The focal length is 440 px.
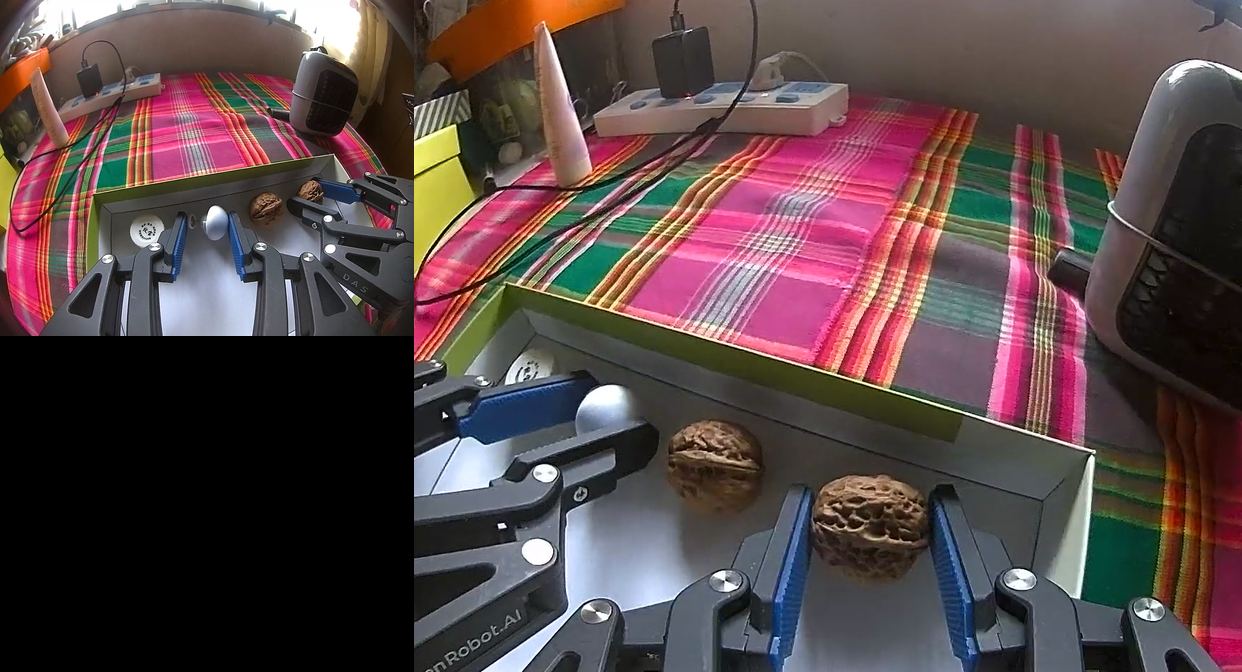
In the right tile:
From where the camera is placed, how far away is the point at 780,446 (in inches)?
5.46

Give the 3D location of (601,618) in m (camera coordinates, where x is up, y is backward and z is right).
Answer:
(-0.049, -0.059, -0.043)

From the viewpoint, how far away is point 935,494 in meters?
0.11

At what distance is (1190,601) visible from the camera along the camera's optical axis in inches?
3.49

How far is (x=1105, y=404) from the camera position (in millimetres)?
145

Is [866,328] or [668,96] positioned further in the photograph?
[668,96]

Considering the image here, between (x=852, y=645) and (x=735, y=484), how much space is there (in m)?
0.06

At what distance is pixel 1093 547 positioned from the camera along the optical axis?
0.360ft

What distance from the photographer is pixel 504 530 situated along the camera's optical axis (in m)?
0.07

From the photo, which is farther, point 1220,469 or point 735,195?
point 735,195

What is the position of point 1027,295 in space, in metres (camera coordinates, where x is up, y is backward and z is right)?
(0.020, -0.183, 0.090)

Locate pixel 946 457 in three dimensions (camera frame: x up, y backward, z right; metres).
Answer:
(-0.035, -0.121, 0.034)

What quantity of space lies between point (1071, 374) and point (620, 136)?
16.90 inches

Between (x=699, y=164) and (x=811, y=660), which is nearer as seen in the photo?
(x=811, y=660)

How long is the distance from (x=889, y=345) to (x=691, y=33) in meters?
0.35

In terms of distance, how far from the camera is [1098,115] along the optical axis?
341 mm

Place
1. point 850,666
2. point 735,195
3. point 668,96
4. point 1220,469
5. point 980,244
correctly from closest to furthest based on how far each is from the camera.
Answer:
point 850,666 → point 1220,469 → point 980,244 → point 735,195 → point 668,96

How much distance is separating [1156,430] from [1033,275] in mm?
93

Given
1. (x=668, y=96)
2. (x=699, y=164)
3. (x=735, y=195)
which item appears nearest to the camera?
(x=735, y=195)

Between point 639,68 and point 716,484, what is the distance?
57.9 centimetres

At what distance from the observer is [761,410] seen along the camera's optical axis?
0.14 m

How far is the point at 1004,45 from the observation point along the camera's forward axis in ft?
1.11

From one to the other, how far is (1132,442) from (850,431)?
0.11m
